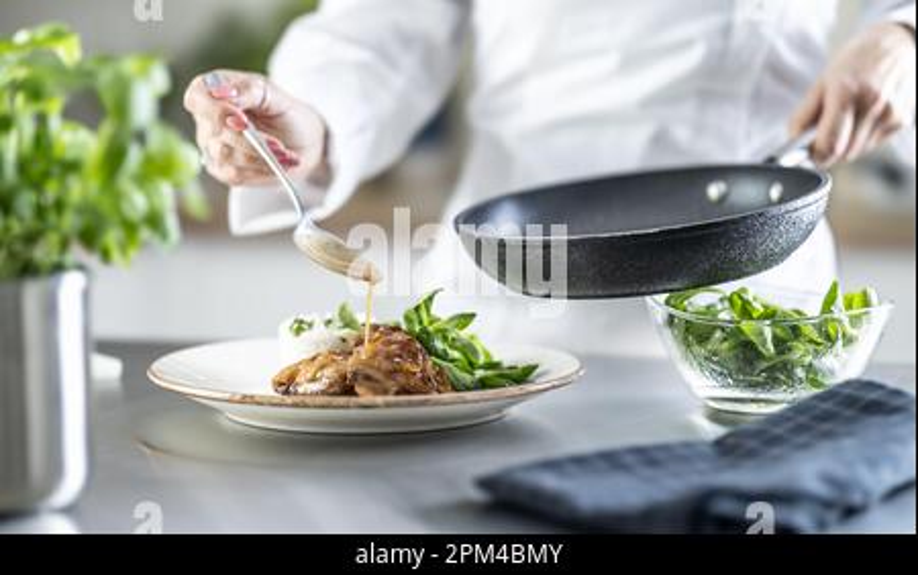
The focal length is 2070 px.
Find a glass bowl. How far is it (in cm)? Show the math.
Pixel: (774, 366)
Endpoints: (672, 357), (876, 345)
Span in the image = √((876 - 672)² + (357 - 345)²) = 204 px
Physical span ≈ 13.7 cm
Distance from the camera = focal length · physical span / span in the image = 2070 · 13.7 / 204 = 139.0 cm
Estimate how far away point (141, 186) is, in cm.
108.7
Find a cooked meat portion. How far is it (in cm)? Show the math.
Pixel: (368, 370)
Endpoints: (274, 378), (435, 363)
Span in the image = √((435 - 274)² + (378 - 363)²) = 162 px
Physical span ≈ 10.5 cm
Distance from the camera = focal length · physical span / span in the image = 2070 · 10.5 / 162 = 134.2 cm
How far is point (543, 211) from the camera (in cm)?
162.2
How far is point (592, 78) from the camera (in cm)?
192.5
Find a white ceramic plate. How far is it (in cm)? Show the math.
Pixel: (266, 408)
Endpoints: (147, 372), (572, 380)
Span in the image = √((572 - 147)² + (380 - 372)²) = 425 px
Physical span ≈ 27.3 cm
Distance from the camera = focal length · physical span / span in the image = 2070 · 27.3 / 425 = 133.0 cm
